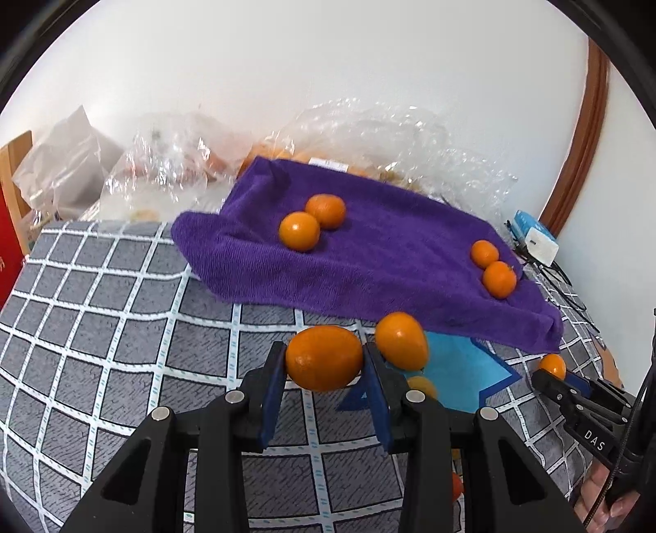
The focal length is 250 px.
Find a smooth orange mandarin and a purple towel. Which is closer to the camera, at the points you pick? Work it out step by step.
Smooth orange mandarin: at (299, 232), depth ~ 19.8 cm
Purple towel: at (399, 250), depth ~ 25.3 cm
Comparison: 19.8 < 25.3
Answer: smooth orange mandarin
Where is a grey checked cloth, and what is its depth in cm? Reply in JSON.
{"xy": [110, 330], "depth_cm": 12.1}
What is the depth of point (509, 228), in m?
0.434
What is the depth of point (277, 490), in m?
0.088
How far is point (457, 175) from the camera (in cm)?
36.7
